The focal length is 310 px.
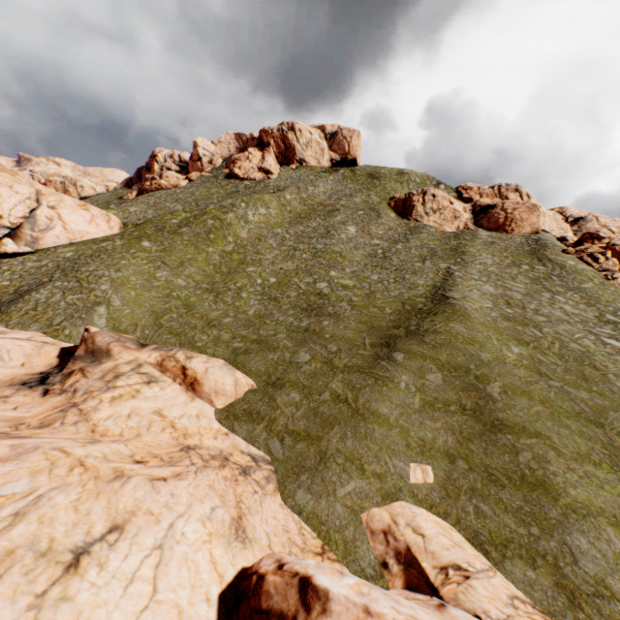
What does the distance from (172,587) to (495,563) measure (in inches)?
407

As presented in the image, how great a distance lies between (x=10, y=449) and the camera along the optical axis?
27.7 feet

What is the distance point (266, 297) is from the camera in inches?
1236

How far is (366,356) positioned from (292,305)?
35.6 ft

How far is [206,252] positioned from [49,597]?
34147 mm

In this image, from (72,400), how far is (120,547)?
32.4 feet

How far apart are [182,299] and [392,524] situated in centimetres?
2500

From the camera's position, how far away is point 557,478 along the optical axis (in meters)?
13.2

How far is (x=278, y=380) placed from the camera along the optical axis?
19.8 meters

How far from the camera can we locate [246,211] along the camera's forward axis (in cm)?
4669

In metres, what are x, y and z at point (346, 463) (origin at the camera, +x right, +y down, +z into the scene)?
(1.63, 6.90, 13.92)

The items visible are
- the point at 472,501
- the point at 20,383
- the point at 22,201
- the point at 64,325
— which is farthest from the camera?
the point at 22,201

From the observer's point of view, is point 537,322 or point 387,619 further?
point 537,322

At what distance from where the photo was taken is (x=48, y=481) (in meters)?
7.78

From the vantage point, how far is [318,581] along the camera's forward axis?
6.58 m

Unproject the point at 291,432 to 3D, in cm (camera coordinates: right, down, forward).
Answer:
(-95, 619, 1565)

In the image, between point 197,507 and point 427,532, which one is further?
point 427,532

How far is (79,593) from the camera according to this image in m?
6.13

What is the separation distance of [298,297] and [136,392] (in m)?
18.1

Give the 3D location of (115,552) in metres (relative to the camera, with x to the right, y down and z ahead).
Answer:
(-4.33, 5.41, 6.91)

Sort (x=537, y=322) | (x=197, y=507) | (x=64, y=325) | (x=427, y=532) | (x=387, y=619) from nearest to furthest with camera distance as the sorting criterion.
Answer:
(x=387, y=619), (x=197, y=507), (x=427, y=532), (x=64, y=325), (x=537, y=322)

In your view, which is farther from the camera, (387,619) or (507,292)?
(507,292)

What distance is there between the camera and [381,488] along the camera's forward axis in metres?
13.0
